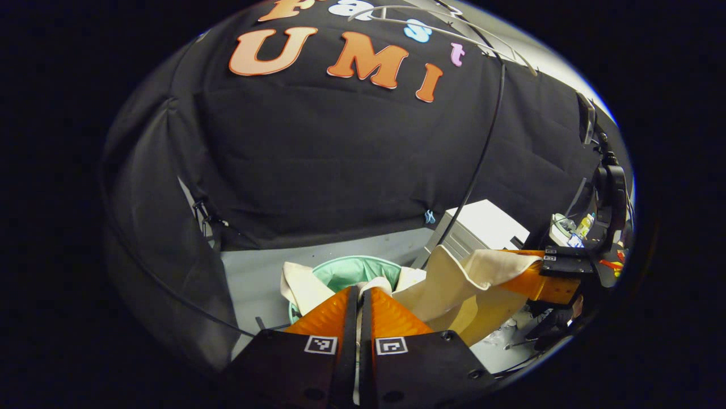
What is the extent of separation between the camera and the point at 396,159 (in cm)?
91.6

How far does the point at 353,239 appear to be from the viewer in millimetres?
1229

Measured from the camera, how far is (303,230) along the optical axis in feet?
3.280

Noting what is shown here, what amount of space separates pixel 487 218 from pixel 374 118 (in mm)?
768

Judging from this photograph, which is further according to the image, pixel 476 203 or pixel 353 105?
pixel 476 203

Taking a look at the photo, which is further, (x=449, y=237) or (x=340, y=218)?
(x=340, y=218)

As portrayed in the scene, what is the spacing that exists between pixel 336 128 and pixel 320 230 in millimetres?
650

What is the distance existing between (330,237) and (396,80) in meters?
1.068

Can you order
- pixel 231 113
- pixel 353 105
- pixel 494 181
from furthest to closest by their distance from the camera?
pixel 494 181 → pixel 353 105 → pixel 231 113

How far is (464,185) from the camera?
4.232 ft

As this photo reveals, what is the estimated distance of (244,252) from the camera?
0.916m

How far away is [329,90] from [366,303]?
2.536 feet

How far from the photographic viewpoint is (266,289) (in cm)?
76.1

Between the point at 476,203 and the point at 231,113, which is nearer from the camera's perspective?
the point at 231,113

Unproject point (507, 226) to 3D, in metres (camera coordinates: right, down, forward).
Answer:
(0.752, 0.112, 0.719)

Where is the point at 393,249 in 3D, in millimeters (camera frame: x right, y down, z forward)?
(223, 342, 1248)

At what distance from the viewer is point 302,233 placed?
1.011 m

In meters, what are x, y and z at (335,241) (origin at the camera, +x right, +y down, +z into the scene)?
(-0.178, 0.255, 1.158)

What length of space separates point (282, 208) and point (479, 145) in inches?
56.60

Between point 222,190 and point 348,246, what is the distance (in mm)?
862

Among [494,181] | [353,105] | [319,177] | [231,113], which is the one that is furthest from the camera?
[494,181]

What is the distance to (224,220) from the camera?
756mm

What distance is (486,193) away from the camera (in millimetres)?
1078
